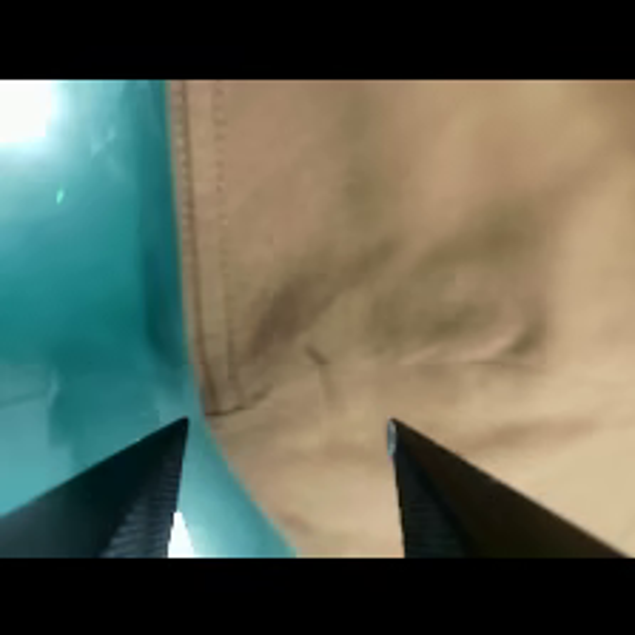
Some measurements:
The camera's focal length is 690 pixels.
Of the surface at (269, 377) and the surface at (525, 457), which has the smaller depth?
The surface at (269, 377) is closer to the camera.
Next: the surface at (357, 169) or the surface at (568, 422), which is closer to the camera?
The surface at (357, 169) is nearer.
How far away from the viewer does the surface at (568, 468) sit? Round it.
It's roughly 0.21 m from the lens.
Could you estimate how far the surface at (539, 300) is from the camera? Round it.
It's 0.18 m away.
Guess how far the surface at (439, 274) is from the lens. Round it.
Somewhere near 0.17 m.
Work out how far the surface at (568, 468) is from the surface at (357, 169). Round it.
Estimated: 0.12 m.
